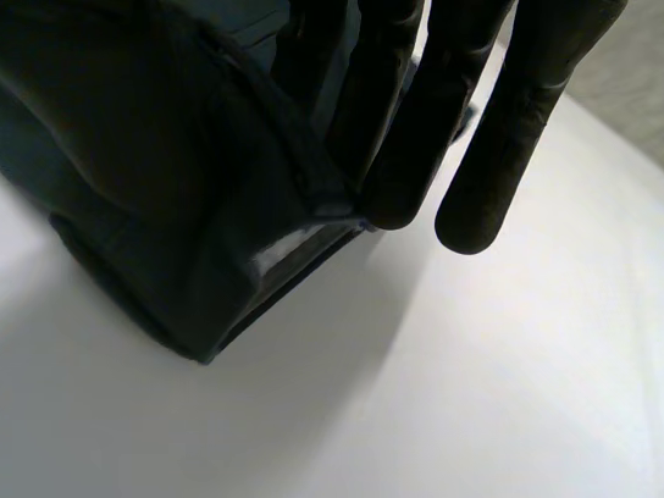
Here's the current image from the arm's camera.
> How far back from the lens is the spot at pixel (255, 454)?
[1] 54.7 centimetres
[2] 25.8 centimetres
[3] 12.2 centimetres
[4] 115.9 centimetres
[3] 12.2 centimetres
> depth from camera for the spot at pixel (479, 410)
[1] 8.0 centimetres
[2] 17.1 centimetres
[2] 17.1 centimetres
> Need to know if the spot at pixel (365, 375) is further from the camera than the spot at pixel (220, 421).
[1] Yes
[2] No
[1] Yes
